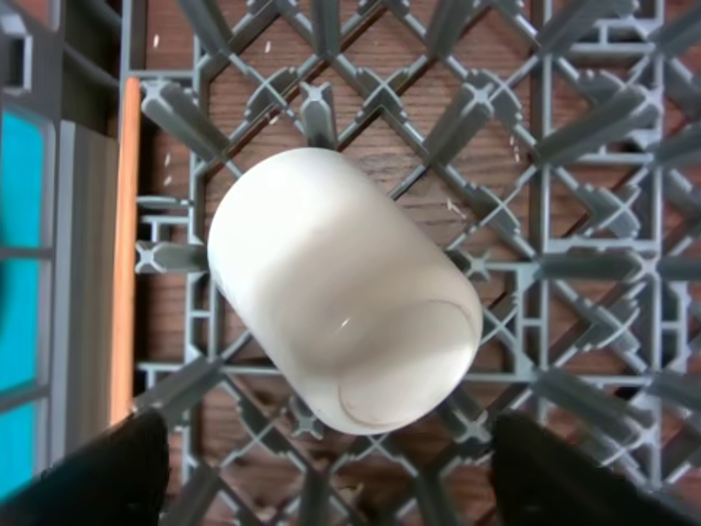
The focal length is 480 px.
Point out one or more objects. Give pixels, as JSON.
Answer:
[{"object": "small white cup", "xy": [341, 306]}]

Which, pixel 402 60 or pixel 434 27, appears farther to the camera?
pixel 402 60

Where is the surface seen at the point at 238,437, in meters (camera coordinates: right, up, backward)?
(-0.056, -0.087, -0.234)

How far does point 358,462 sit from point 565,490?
17.8 centimetres

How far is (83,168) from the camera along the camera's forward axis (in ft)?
0.64

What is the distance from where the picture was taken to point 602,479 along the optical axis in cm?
6.6

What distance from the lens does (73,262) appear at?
188 millimetres

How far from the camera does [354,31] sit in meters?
0.24

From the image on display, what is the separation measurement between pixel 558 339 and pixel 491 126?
0.357ft

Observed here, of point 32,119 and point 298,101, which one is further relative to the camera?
point 298,101

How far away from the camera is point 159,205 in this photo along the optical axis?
0.721 feet

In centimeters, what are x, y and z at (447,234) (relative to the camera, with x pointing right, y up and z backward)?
(4.8, 1.4, -23.8)

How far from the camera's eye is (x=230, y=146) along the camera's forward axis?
0.748 feet

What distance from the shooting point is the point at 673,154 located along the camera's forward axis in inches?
8.61

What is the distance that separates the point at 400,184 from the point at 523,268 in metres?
0.07

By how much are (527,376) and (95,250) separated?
0.668ft

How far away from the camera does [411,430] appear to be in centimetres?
22.9

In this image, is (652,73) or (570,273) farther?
(652,73)
